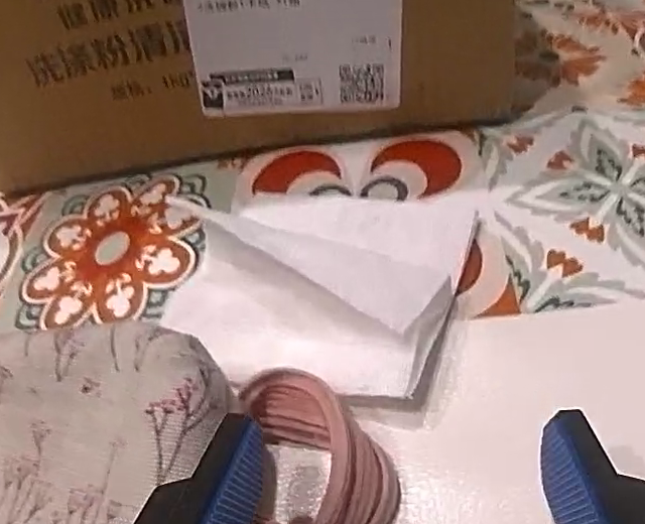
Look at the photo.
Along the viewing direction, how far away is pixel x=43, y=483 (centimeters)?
13.7 cm
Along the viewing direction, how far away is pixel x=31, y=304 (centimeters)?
20.9 cm
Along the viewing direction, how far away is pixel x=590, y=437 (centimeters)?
10.2 cm
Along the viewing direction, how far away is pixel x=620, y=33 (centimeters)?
27.1 cm
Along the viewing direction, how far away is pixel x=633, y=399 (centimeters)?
14.2 cm
